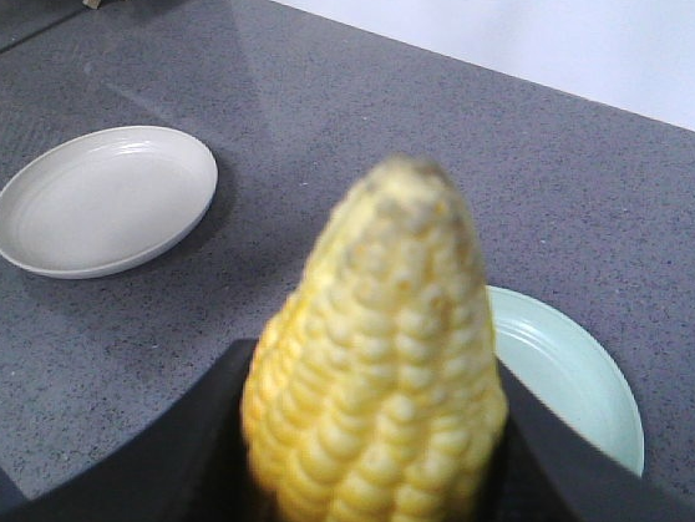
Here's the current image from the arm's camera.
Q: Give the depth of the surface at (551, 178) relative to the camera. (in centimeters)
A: Depth: 56.1 centimeters.
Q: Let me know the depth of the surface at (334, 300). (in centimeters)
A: Looks like 8.0 centimeters.
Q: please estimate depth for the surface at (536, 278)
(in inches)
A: Maybe 19.1 inches.
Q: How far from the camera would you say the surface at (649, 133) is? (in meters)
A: It's 0.581 meters away.
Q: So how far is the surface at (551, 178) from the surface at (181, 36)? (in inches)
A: Somewhere around 21.2 inches.
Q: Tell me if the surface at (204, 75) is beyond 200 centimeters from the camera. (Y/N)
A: N
